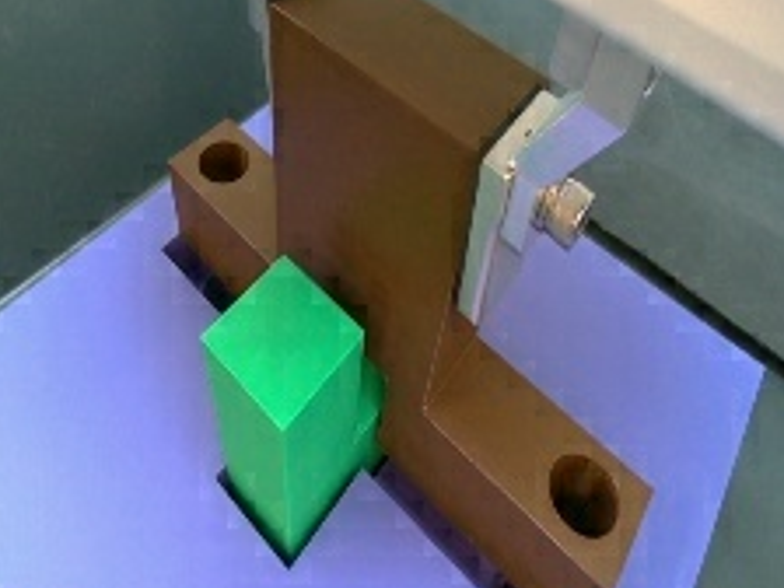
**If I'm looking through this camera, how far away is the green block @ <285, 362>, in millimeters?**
136 millimeters

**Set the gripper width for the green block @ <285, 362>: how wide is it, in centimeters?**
3.8 centimeters

